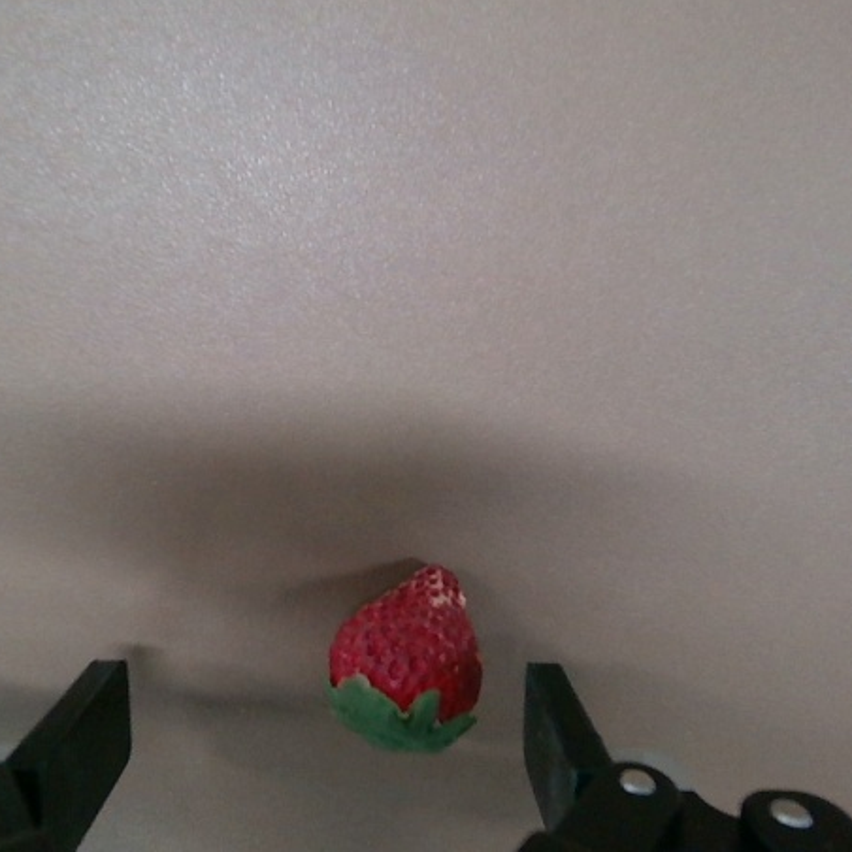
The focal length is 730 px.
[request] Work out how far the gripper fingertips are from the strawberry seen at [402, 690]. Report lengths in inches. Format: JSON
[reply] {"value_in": 1.2}
